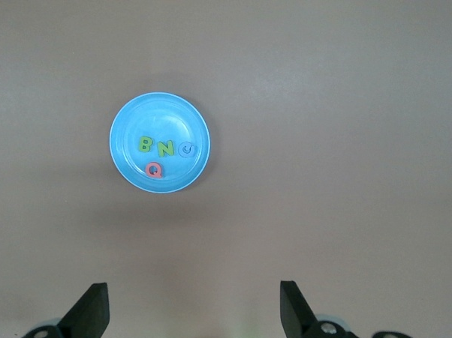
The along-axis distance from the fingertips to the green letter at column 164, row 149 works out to 43.5 centimeters.
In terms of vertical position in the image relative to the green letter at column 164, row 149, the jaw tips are further down.
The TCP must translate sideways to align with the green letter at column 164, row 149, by 8.5 centimeters to the left.
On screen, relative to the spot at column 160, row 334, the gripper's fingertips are higher.
